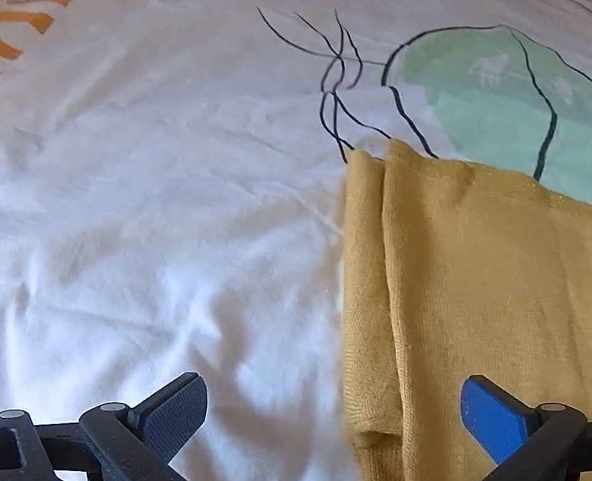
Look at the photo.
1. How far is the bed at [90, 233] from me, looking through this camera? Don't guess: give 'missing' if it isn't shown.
18.6cm
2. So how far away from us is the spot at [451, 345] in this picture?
17.0cm
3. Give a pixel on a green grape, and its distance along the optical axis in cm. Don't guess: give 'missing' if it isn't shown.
missing
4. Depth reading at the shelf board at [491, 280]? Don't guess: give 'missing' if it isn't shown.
missing
